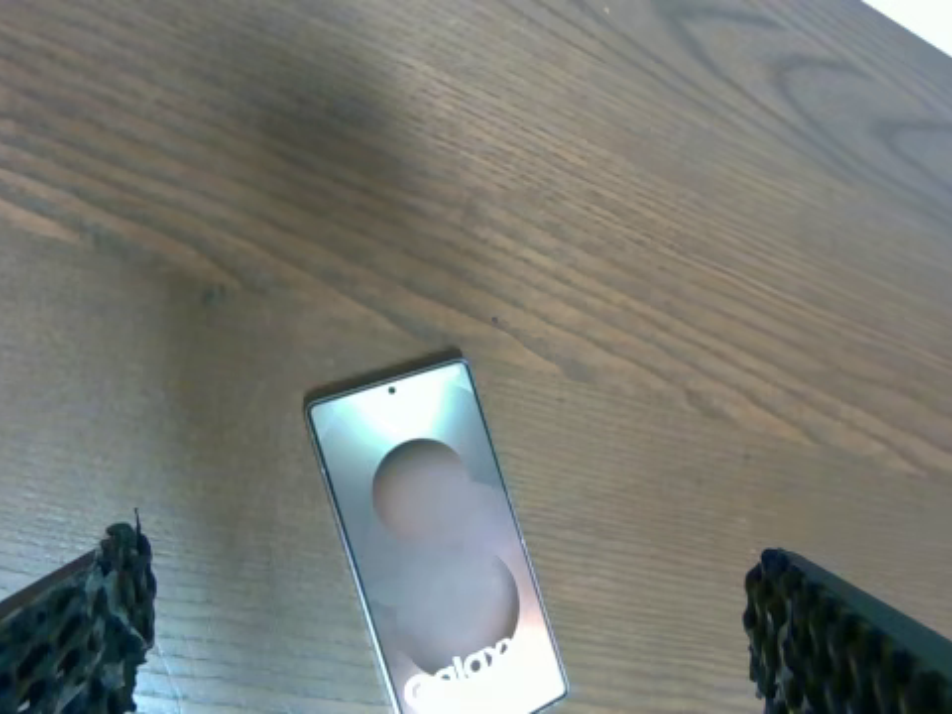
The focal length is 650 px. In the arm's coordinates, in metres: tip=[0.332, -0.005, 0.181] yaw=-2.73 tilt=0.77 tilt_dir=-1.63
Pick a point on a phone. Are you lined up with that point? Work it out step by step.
Phone: at (423, 506)
Spot straight below the gripper: (276, 525)
Gap right in the picture ≈ 0.060 m
Gap up in the picture ≈ 0.009 m
Picture right, in the arm's axes = (cos(yaw), sin(yaw)) = (cos(-2.73), sin(-2.73)) = (-0.916, -0.400)
Picture up, in the arm's axes = (-sin(yaw), cos(yaw)) = (0.400, -0.916)
Move = gap right * picture right + gap up * picture up = 0.060 * (-0.916, -0.400) + 0.009 * (0.400, -0.916) = (-0.051, -0.032) m
Target = tip + move = (0.332, -0.005) + (-0.051, -0.032) = (0.281, -0.037) m
Distance to move = sqrt((-0.051)^2 + (-0.032)^2) = 0.060 m
Lined up (within 0.02 m)? 0.060 >= 0.02, so no
